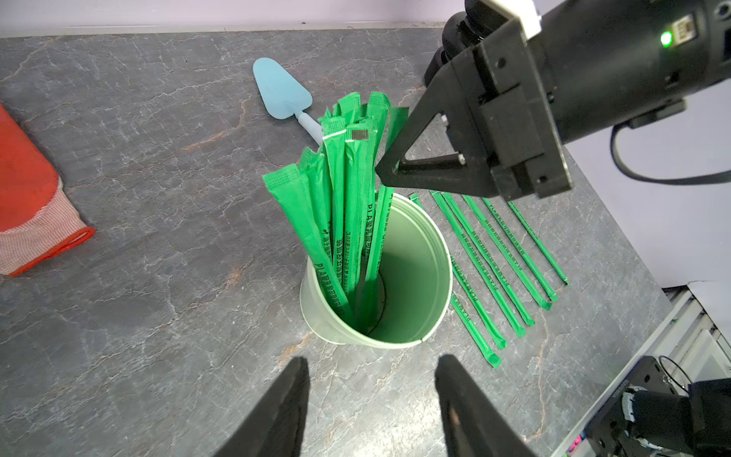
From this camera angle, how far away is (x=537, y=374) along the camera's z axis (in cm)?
35.4

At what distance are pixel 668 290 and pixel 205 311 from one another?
83.9 centimetres

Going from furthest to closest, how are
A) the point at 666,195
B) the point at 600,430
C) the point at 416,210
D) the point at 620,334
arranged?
the point at 666,195, the point at 620,334, the point at 600,430, the point at 416,210

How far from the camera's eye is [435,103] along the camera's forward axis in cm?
12.2

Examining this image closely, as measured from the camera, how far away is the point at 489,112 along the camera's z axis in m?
0.107

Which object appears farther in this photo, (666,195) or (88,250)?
(666,195)

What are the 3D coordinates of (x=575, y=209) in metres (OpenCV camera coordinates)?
(0.404, -0.029, 0.501)

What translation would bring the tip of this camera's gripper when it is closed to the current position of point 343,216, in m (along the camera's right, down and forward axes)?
(-0.014, -0.055, 0.050)

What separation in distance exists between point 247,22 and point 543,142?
51.5 cm

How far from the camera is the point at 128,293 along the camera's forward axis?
0.258 meters

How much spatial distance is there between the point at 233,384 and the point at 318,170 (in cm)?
24.2

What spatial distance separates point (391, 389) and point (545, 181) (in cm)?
27.1

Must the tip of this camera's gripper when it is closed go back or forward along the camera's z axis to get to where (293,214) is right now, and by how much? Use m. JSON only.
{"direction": "forward", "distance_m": 0.035}

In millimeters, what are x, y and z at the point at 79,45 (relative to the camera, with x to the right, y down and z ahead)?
(-377, -219, 334)

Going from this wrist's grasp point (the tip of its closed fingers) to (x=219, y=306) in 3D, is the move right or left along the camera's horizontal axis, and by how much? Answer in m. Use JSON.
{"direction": "left", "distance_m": 0.161}

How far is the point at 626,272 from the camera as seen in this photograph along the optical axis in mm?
479

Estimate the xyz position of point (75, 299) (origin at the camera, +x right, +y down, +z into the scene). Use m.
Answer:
(-0.280, 0.066, 0.245)

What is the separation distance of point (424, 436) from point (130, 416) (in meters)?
0.288

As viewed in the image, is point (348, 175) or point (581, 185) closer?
point (348, 175)

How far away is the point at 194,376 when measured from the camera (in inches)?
9.83

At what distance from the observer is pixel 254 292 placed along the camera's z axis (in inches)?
11.43

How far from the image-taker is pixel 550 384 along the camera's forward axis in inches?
13.96

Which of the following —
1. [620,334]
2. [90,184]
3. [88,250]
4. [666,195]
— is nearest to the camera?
[88,250]

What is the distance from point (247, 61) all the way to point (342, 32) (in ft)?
0.633

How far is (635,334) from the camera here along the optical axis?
43.2 centimetres

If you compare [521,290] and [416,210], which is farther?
[521,290]

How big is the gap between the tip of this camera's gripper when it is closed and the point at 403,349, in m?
0.241
